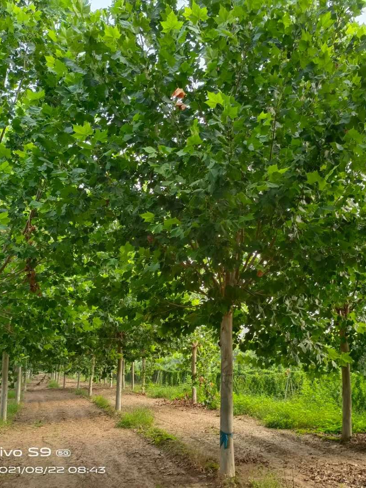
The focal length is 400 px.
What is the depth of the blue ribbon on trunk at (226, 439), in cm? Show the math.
Opposite edges: (224, 431), (224, 449)
Real size ≈ 24.1 cm
Size in the image = 449 − 431 = 18 px
Depth = focal length × real size / size in the image = 400 × 24.1 / 18 = 535.6 cm
